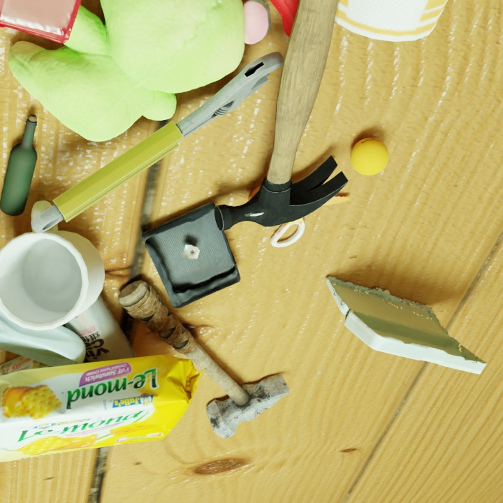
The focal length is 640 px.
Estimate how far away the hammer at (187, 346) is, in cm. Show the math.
Edge pixels: (142, 280), (246, 421)
True size parallel to the image plane: about 22.8 cm
Size in pixels = sqrt((246 - 142)^2 + (421 - 280)^2) = 175 px
Distance from the camera = focal length * true size / size in pixels = 640 * 22.8 / 175 = 83.4 cm
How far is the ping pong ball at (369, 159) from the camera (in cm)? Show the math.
Edge pixels: (349, 156), (388, 156)
True size parallel to the image plane: about 4.2 cm
Size in pixels = 388 - 349 = 39 px
Distance from the camera = focal length * true size / size in pixels = 640 * 4.2 / 39 = 68.9 cm
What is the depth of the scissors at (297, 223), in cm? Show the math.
Edge pixels: (250, 192), (346, 201)
True size parallel to the image plane: about 11.1 cm
Size in pixels = sqrt((346 - 250)^2 + (201 - 192)^2) = 96 px
Distance from the camera = focal length * true size / size in pixels = 640 * 11.1 / 96 = 74.0 cm
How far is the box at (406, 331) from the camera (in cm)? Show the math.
Edge pixels: (326, 278), (484, 368)
True size parallel to the image plane: about 23.3 cm
Size in pixels = sqrt((484 - 326)^2 + (368 - 278)^2) = 182 px
Distance from the camera = focal length * true size / size in pixels = 640 * 23.3 / 182 = 81.9 cm
